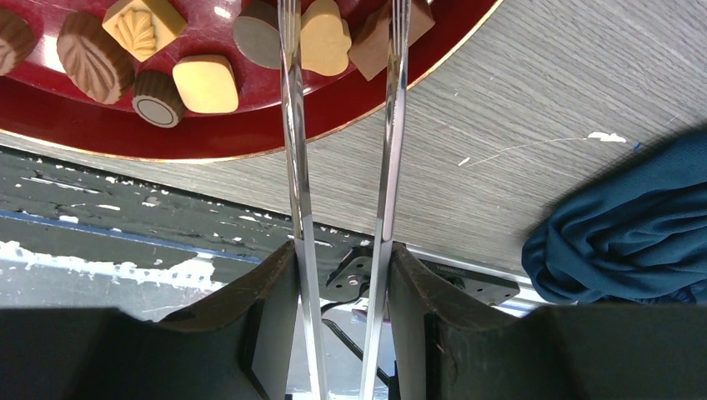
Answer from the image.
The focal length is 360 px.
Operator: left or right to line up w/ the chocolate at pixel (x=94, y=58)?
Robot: left
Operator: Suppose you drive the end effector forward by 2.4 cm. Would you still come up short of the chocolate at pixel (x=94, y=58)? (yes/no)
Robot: yes
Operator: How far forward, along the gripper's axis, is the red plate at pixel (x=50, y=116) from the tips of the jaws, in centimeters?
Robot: approximately 5.8 cm
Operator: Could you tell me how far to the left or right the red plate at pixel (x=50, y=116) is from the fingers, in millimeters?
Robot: left by 137 mm
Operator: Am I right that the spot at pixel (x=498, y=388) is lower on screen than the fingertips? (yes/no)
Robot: yes
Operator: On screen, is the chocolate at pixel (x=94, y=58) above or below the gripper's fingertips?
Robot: above
